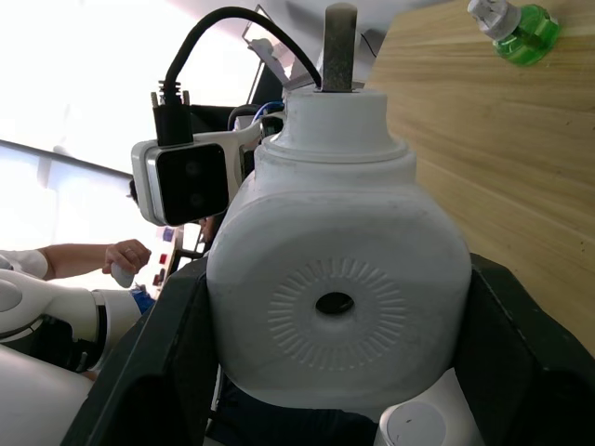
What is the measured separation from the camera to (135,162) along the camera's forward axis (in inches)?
7.50

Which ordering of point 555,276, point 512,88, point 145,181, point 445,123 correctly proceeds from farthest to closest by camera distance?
point 445,123
point 512,88
point 555,276
point 145,181

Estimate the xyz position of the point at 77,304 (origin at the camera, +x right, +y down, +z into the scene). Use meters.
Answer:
(-0.194, 0.072, 0.315)

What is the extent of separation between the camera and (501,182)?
316mm

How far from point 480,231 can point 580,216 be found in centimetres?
8.5

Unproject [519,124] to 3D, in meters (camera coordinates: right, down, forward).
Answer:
(0.193, -0.085, 0.313)

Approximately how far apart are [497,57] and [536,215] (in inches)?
6.90

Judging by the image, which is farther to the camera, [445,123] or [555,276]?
[445,123]

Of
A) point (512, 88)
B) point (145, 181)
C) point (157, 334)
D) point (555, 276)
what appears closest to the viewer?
point (157, 334)

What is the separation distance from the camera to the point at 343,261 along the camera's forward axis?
0.07 m

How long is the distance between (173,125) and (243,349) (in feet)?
0.48

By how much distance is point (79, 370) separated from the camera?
29.3cm

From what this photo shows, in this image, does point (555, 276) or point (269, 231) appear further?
point (555, 276)

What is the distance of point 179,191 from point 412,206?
14.4 cm

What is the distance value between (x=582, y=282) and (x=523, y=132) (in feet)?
0.45

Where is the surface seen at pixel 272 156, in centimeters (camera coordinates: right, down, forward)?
(-0.5, -1.4, 7.7)

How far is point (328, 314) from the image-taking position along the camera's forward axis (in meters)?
0.08

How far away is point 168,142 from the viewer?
0.19 m

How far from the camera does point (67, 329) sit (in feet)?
0.98

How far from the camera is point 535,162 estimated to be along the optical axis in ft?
0.95

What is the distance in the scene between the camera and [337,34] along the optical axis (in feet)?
0.24

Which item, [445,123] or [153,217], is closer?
[153,217]
